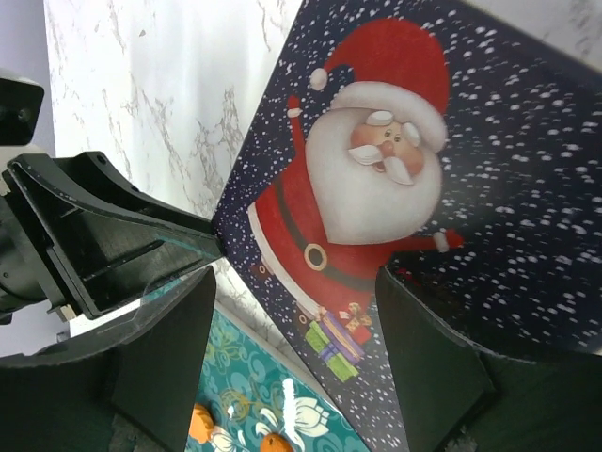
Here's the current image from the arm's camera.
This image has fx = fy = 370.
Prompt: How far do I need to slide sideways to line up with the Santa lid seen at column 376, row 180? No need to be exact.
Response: 0.03 metres to the right

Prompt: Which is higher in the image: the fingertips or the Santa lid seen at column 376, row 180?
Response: the Santa lid seen at column 376, row 180

